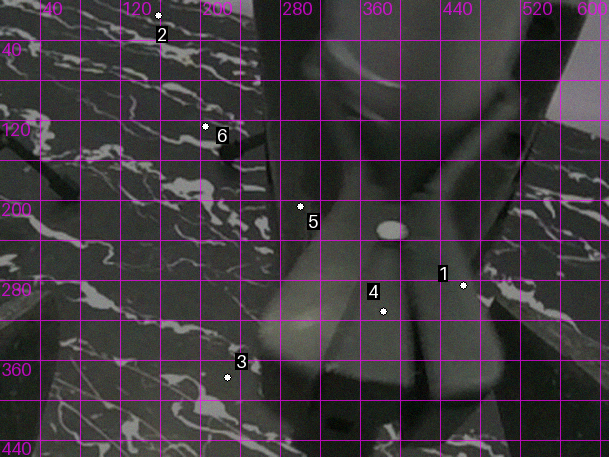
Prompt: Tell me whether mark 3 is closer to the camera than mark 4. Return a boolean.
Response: False

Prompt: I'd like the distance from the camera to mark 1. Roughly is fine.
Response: 5 in.

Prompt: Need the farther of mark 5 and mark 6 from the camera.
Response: Mark 6.

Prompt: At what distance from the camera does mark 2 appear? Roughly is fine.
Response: 29 in.

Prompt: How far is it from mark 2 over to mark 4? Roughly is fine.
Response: 26 in.

